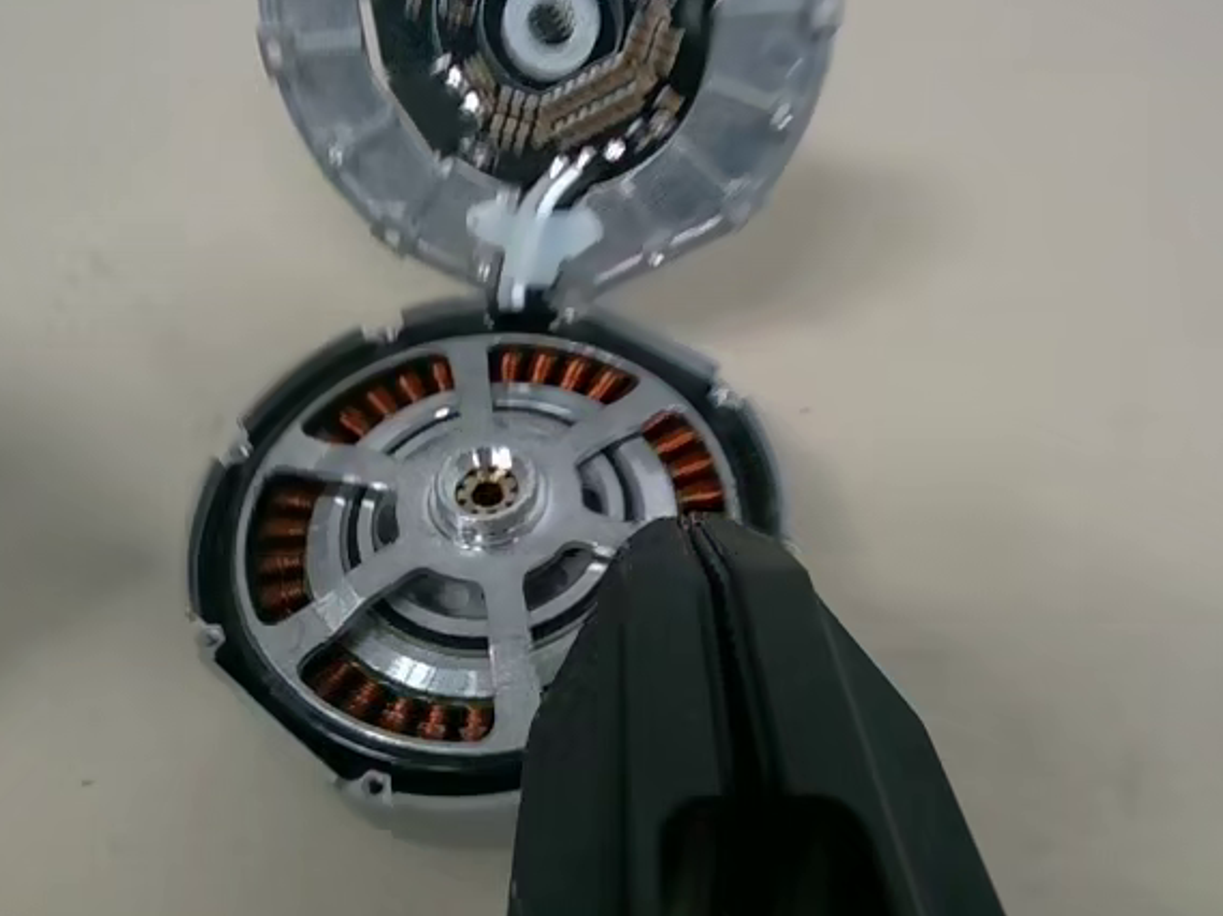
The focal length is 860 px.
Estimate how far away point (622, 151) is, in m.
0.15
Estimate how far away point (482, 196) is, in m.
0.15
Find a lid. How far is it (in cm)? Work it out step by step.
Position in the image: (547, 112)
Edges: (295, 121), (807, 121)
Size in pixels = 807 - 295 = 512 px
True size ≈ 8.9 cm
Depth = focal length * true size / size in pixels = 860 * 8.9 / 512 = 14.9 cm
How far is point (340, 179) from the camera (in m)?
0.15
